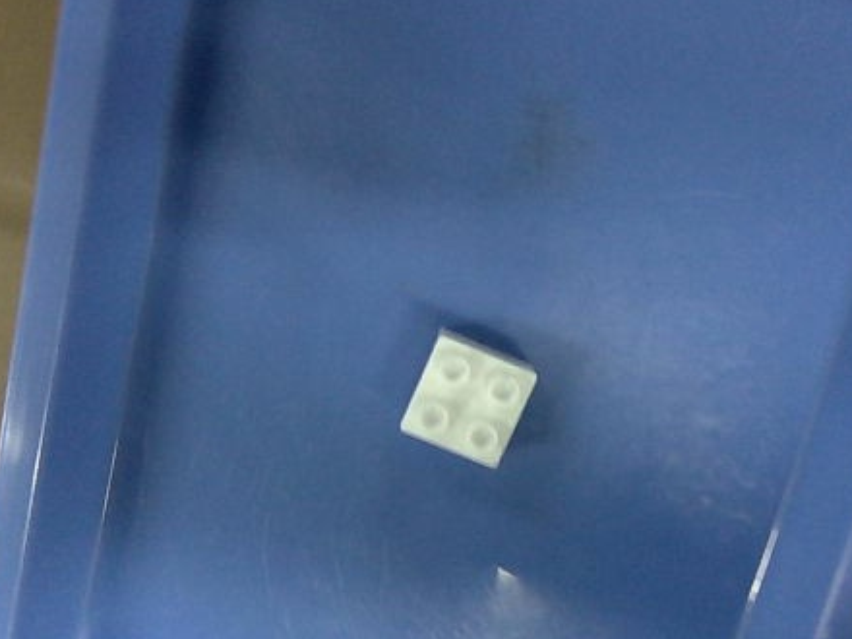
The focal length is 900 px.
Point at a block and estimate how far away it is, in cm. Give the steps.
Pixel: (473, 390)
Endpoints: (447, 450), (491, 348)
Span in the image = sqrt((491 - 447)^2 + (450 - 348)^2) = 111 px
Real span: about 3.4 cm
Distance = focal length * real span / span in the image = 900 * 3.4 / 111 = 27.6 cm
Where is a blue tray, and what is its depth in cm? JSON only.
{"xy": [688, 152], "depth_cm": 27.6}
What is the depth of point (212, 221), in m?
0.281
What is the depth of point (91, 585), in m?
0.302
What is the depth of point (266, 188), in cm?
27.9
